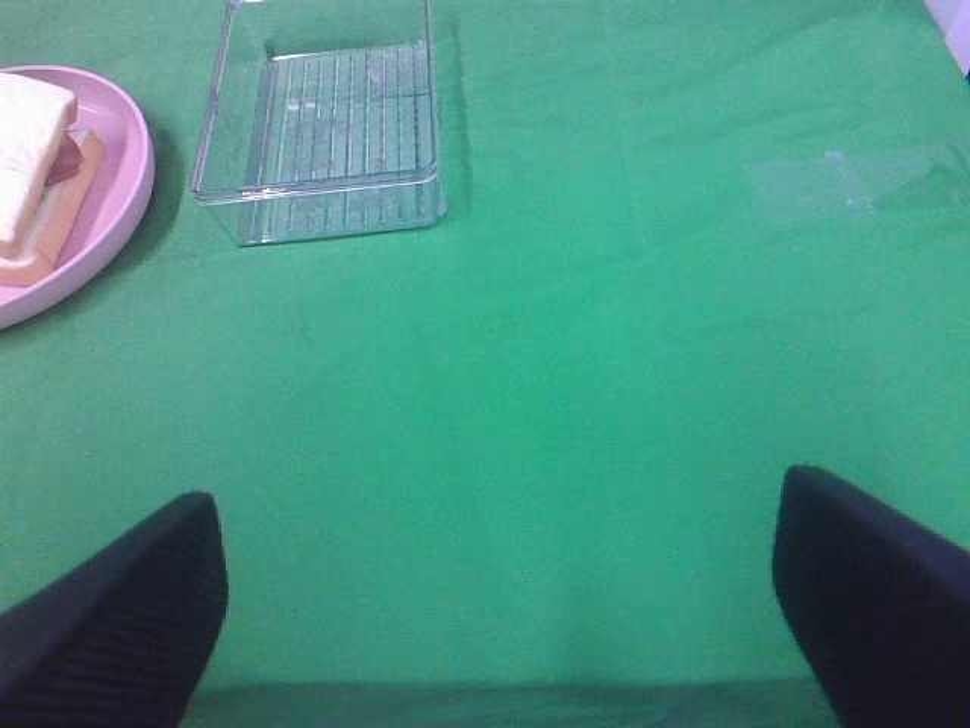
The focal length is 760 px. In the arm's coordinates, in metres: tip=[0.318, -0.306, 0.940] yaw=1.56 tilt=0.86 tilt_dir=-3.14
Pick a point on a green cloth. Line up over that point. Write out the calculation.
Green cloth: pixel (493, 440)
Spot straight below the gripper: (478, 663)
Offset right in the image ≈ 0.007 m
Offset up in the image ≈ 0.097 m
Image right, in the arm's axes = (cos(yaw), sin(yaw)) = (cos(1.56), sin(1.56)) = (0.011, 1.000)
Image up, in the arm's axes = (-sin(yaw), cos(yaw)) = (-1.000, 0.011)
Move = offset right × image right + offset up × image up = 0.007 × (0.011, 1.000) + 0.097 × (-1.000, 0.011) = (-0.097, 0.008) m
Goal = tip + move = (0.318, -0.306) + (-0.097, 0.008) = (0.221, -0.298) m
Distance to move = √((-0.097)² + 0.008²) = 0.097 m
Already lined up (within 0.02 m)? 0.097 ≥ 0.02, so no
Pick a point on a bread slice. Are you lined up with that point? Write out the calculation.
Bread slice: pixel (62, 200)
Spot straight below the gripper: (478, 663)
Offset right in the image ≈ -0.240 m
Offset up in the image ≈ 0.249 m
Image right, in the arm's axes = (cos(yaw), sin(yaw)) = (cos(1.56), sin(1.56)) = (0.011, 1.000)
Image up, in the arm's axes = (-sin(yaw), cos(yaw)) = (-1.000, 0.011)
Move = offset right × image right + offset up × image up = -0.240 × (0.011, 1.000) + 0.249 × (-1.000, 0.011) = (-0.252, -0.237) m
Goal = tip + move = (0.318, -0.306) + (-0.252, -0.237) = (0.066, -0.543) m
Distance to move = √((-0.252)² + (-0.237)²) = 0.346 m
Lined up (within 0.02 m)? 0.346 ≥ 0.02, so no
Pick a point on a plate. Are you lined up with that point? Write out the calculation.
Plate: pixel (115, 203)
Spot straight below the gripper: (478, 663)
Offset right in the image ≈ -0.217 m
Offset up in the image ≈ 0.257 m
Image right, in the arm's axes = (cos(yaw), sin(yaw)) = (cos(1.56), sin(1.56)) = (0.011, 1.000)
Image up, in the arm's axes = (-sin(yaw), cos(yaw)) = (-1.000, 0.011)
Move = offset right × image right + offset up × image up = -0.217 × (0.011, 1.000) + 0.257 × (-1.000, 0.011) = (-0.259, -0.214) m
Goal = tip + move = (0.318, -0.306) + (-0.259, -0.214) = (0.059, -0.520) m
Distance to move = √((-0.259)² + (-0.214)²) = 0.336 m
Lined up (within 0.02 m)? 0.336 ≥ 0.02, so no
